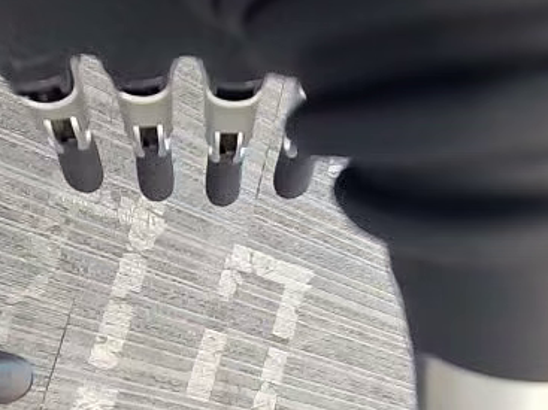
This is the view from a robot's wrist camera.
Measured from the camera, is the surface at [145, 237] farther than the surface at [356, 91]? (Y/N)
Y
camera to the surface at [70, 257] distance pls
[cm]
60.1 cm
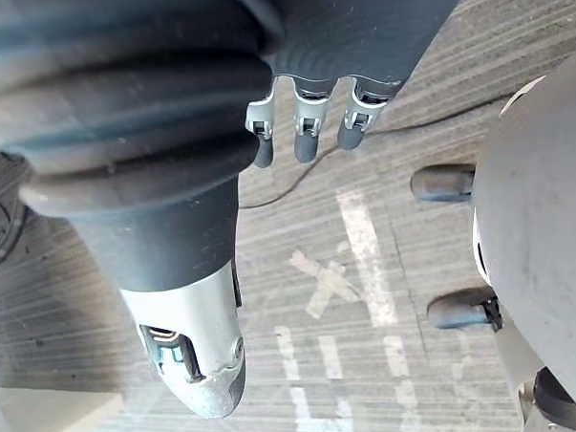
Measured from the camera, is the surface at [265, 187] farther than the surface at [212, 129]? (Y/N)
Y
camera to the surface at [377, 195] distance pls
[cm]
63.3 cm
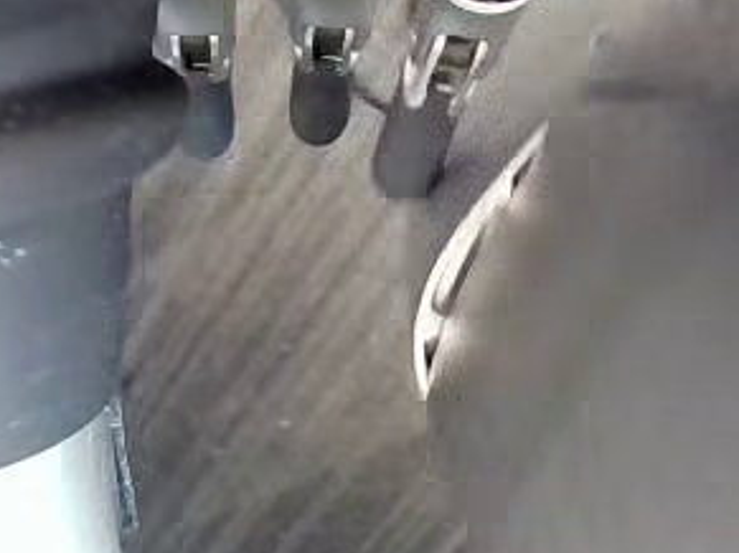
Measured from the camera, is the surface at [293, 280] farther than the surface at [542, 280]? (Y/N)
Y
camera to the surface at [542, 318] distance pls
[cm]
15.4 cm
